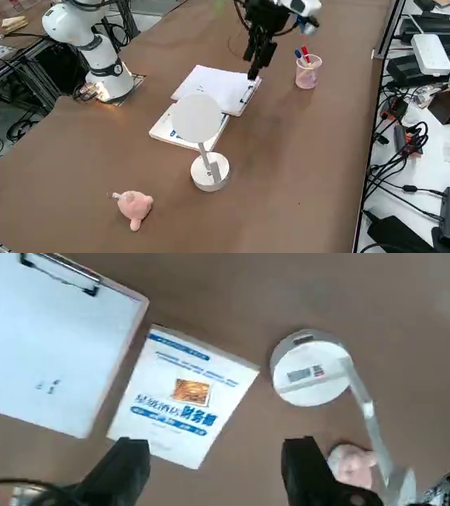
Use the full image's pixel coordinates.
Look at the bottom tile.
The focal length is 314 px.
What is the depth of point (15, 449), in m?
0.564
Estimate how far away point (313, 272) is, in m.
0.410
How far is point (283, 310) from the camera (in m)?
0.438
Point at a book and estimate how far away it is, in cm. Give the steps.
Location: (184, 395)
Endpoints: (130, 379), (229, 418)
Span in pixels = √((229 − 130)² + (418 − 379)²) = 106 px
True span ≈ 16.9 cm
Depth = focal length × true span / span in pixels = 314 × 16.9 / 106 = 50.1 cm
